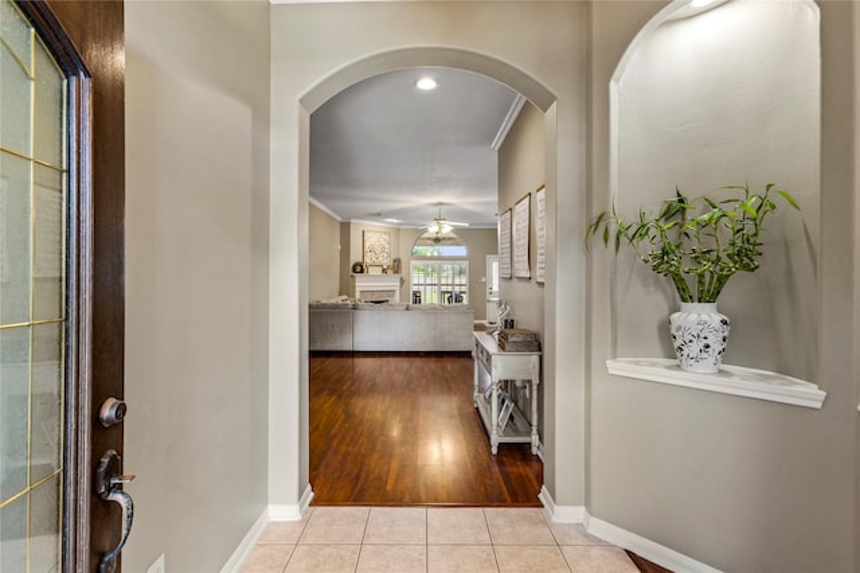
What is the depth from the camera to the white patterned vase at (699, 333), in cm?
177.8
